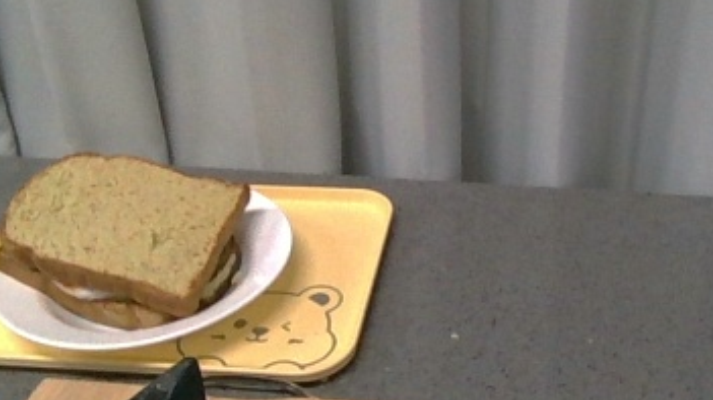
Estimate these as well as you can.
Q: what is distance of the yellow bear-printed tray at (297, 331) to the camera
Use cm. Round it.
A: 55 cm
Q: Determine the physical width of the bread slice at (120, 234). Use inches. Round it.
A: 6 in
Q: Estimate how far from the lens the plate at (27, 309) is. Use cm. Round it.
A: 52 cm
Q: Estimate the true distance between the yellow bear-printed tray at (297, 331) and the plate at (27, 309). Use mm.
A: 174 mm
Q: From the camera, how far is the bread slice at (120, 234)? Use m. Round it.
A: 0.52 m
